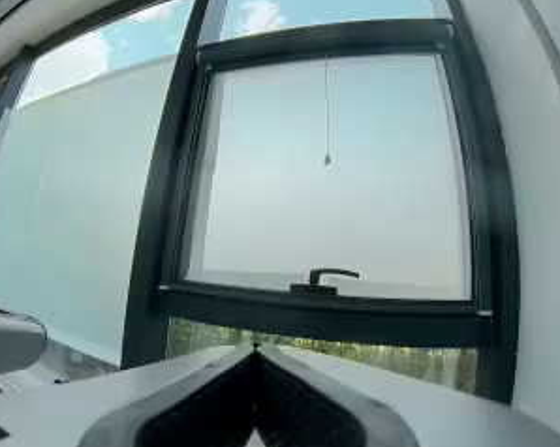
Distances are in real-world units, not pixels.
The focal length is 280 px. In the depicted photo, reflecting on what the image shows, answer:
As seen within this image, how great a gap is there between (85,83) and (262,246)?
1232mm

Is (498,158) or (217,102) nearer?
(498,158)

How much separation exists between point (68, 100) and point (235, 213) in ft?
3.76

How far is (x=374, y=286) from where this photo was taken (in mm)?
691

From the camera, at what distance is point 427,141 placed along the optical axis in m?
0.73

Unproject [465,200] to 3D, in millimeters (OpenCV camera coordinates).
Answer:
(472, -54, 660)

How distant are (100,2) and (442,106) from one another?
184.1cm

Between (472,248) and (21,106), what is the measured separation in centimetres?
231.4

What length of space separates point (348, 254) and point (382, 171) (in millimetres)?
243

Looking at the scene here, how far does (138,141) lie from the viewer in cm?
93.5

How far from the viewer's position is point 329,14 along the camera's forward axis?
903 mm

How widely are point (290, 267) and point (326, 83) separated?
0.58m

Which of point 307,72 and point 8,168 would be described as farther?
point 8,168

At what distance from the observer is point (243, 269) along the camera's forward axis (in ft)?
2.52

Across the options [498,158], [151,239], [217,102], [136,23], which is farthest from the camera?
[136,23]

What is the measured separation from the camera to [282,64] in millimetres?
887

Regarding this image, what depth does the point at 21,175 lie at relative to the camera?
3.659ft

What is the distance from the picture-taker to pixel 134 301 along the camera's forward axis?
2.309ft

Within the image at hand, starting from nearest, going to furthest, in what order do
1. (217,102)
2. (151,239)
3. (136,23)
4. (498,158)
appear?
(498,158)
(151,239)
(217,102)
(136,23)

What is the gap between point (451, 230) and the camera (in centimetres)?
67.8

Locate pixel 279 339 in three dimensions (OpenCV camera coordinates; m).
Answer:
(0.000, 0.294, 0.697)

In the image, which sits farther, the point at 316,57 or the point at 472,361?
the point at 316,57

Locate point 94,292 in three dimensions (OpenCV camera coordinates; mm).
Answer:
(-642, 250, 865)
